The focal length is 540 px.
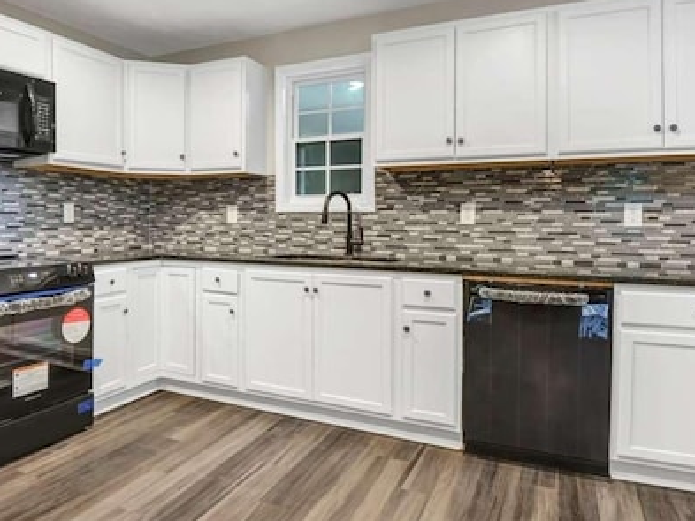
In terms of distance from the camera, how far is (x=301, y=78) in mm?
3646

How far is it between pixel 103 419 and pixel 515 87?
113 inches

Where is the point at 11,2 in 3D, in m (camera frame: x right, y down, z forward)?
(-2.02, -1.55, 2.89)

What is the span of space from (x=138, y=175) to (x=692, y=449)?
3.34m

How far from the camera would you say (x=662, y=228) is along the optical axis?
2956mm

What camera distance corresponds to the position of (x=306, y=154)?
374cm

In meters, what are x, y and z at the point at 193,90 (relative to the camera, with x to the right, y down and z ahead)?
(-1.07, -1.18, 3.55)

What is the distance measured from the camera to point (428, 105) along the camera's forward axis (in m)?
3.00

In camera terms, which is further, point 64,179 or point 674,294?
point 64,179

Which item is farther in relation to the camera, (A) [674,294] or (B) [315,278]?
(B) [315,278]

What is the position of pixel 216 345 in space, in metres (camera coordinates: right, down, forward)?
(-0.82, 0.52, 3.29)

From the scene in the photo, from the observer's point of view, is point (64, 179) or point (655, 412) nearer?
point (655, 412)

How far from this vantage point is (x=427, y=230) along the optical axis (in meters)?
3.34

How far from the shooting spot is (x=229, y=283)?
3.23m

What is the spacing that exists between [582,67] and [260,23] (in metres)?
1.94

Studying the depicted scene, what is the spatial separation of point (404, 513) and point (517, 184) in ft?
6.05

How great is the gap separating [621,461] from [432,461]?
2.61ft

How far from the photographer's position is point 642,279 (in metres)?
2.52

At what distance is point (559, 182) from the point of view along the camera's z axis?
3.09 metres

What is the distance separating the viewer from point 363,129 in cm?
354

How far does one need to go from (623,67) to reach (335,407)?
2.22m
